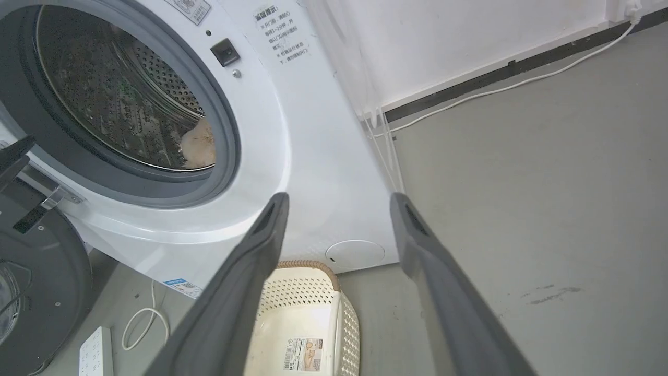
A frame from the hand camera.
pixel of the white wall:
(443, 42)
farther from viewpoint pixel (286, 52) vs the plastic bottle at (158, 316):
Can't see any plastic bottle.
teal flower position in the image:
Not in this picture.
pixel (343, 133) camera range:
30 cm.
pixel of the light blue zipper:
Not in view.
